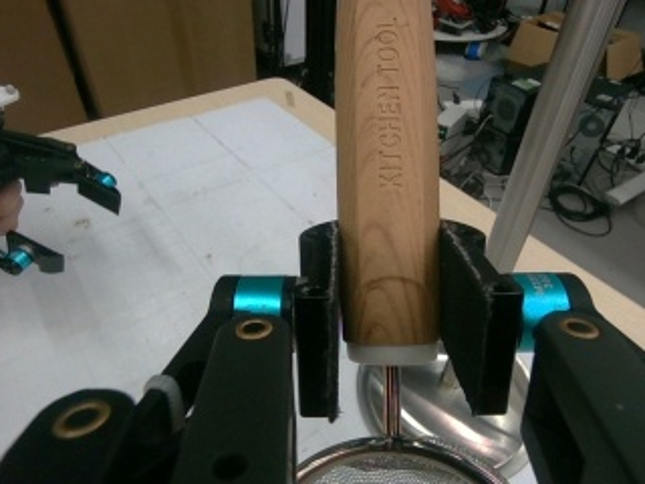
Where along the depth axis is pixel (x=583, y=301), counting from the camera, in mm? 73 mm
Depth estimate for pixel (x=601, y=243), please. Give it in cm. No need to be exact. 145 cm
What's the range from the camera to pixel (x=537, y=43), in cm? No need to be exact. 234 cm
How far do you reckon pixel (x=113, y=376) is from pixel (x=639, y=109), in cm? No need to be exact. 267 cm
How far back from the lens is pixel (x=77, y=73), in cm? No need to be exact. 185 cm
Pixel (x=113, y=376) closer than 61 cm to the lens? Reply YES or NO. YES
